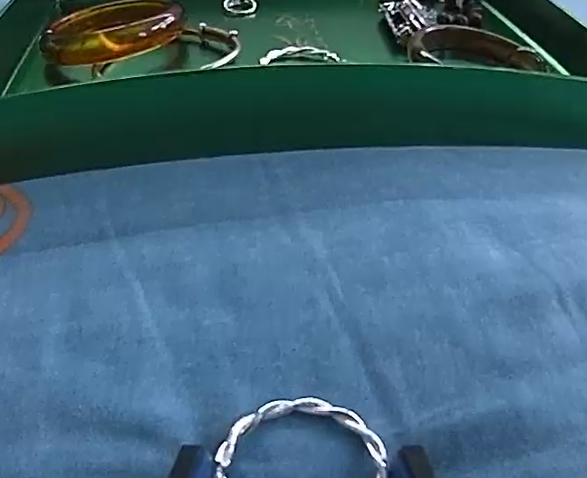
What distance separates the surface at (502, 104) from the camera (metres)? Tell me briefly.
Depth: 0.201 m.
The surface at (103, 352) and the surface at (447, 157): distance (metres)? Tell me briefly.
0.140 m
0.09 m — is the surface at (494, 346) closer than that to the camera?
No
